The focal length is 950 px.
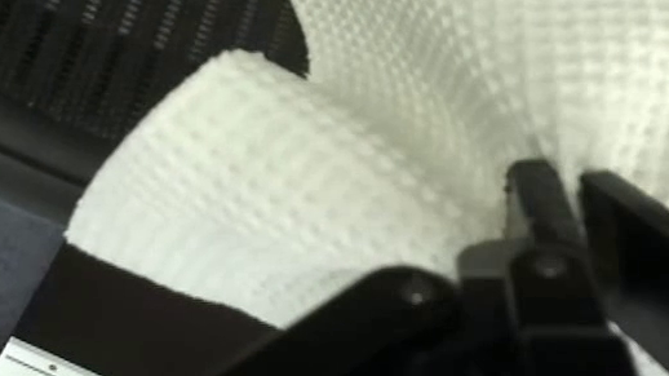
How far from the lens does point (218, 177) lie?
0.632 ft

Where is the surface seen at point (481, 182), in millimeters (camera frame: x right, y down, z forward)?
(29, -1, 187)

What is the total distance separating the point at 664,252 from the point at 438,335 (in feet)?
0.13

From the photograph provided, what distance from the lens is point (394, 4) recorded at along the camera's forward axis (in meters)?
0.21

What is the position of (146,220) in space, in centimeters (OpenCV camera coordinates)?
(-3.8, 0.6, 19.9)

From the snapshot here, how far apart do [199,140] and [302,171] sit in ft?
0.07

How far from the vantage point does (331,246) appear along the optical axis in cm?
18.4

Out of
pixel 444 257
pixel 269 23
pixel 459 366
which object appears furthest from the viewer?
pixel 269 23

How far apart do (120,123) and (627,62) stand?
0.13 meters

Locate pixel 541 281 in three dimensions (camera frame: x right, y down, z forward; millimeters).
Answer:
(27, 12, 124)

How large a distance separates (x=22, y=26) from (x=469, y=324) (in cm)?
17.7

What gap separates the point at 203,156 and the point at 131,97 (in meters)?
0.07

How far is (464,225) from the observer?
0.18 meters

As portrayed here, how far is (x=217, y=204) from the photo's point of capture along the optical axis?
19.2 centimetres

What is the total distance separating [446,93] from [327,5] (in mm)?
47

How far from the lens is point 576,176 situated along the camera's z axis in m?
0.17

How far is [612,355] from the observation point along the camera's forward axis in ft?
0.33

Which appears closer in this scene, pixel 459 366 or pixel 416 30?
pixel 459 366

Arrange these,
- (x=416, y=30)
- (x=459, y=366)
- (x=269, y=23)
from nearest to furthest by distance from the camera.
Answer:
(x=459, y=366) < (x=416, y=30) < (x=269, y=23)

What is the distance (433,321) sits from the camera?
0.12m

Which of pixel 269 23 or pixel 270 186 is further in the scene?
pixel 269 23

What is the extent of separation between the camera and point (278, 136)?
193mm
